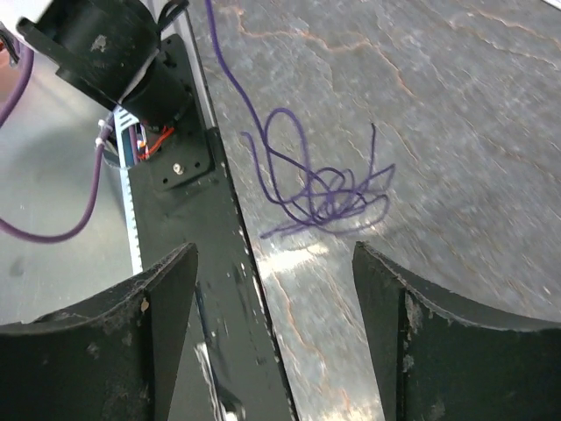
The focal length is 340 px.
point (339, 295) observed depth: 27.6 centimeters
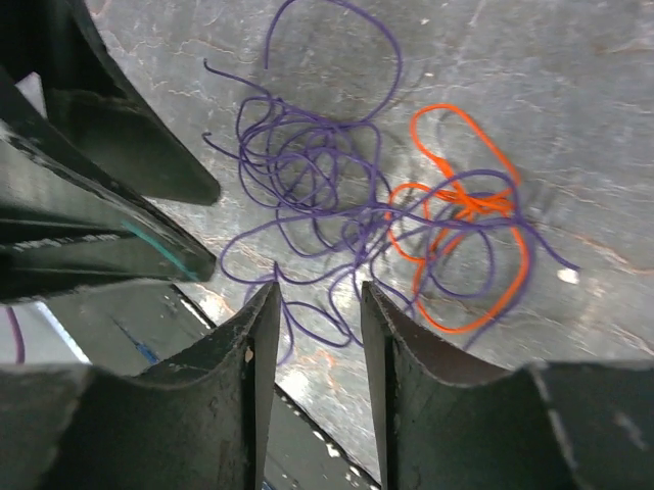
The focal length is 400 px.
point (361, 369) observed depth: 22.1 centimeters
